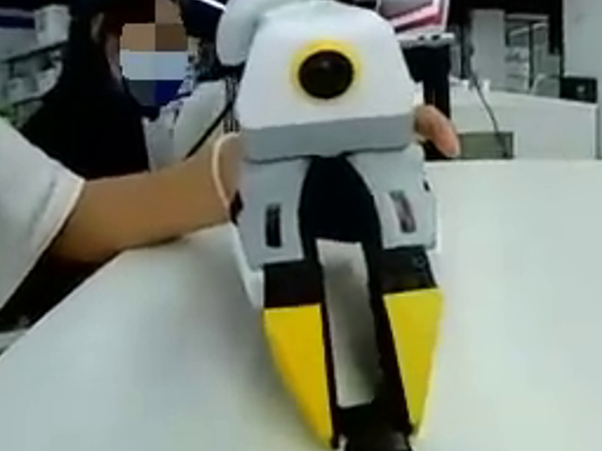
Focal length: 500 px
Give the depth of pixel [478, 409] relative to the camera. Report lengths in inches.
6in.
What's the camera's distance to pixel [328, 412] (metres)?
0.15m.
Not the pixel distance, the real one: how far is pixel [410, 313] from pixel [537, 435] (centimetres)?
6cm.
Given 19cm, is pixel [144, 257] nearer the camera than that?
No.
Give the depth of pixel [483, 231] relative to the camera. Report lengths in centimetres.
35cm.
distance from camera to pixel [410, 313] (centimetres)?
17cm.
